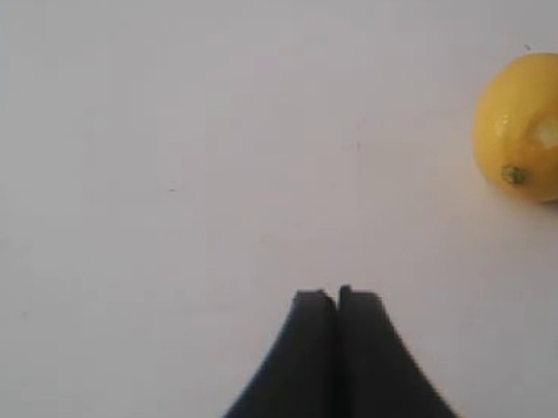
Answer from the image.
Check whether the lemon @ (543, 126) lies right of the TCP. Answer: Yes
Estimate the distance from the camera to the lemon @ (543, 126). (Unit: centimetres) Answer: It's roughly 28.5 cm from the lens.
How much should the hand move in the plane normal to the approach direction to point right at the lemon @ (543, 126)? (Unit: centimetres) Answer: You'd move 8.1 cm right and 2.1 cm down.
